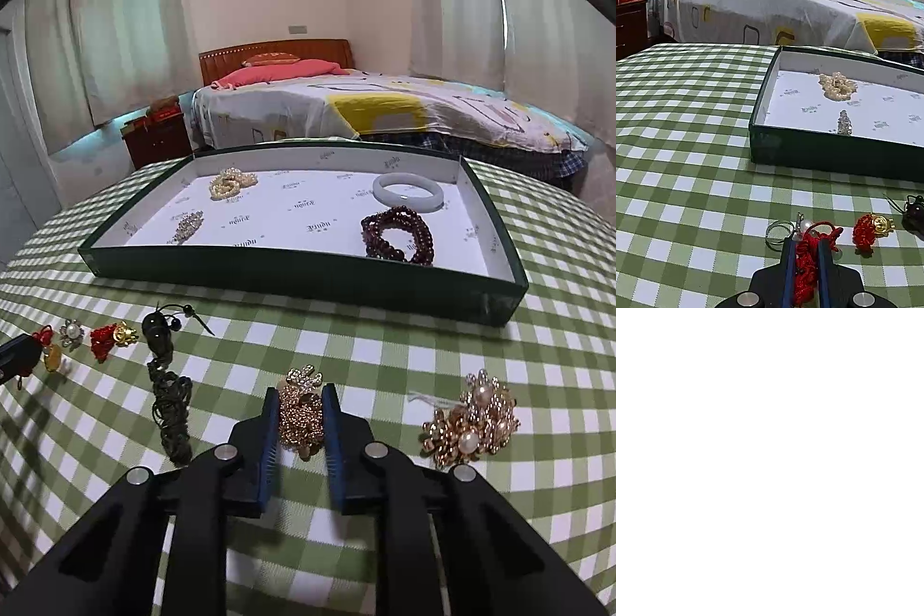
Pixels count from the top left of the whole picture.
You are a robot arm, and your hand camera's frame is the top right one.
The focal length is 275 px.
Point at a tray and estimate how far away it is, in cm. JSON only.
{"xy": [896, 164], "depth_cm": 20.5}
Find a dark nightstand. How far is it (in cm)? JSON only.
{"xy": [618, 26], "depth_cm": 133.6}
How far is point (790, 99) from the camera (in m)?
0.29
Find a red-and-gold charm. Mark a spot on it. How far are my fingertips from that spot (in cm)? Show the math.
Where the fingertips would meet: pixel (806, 251), depth ≈ 13.1 cm
Red-and-gold charm: pixel (871, 229), depth ≈ 16.6 cm
Ahead = object depth − fingertip depth = 16.6 − 13.1 = 3.5 cm
Right of the fingertips ≈ 4.1 cm
Down from the fingertips ≈ -0.4 cm
Straight-line distance = √(ahead² + right² + down²) = √(3.5² + 4.1² + (-0.4)²) = 5.4 cm
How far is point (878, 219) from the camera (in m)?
0.18
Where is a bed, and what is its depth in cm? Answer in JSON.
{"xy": [807, 9], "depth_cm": 57.2}
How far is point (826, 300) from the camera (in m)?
0.08
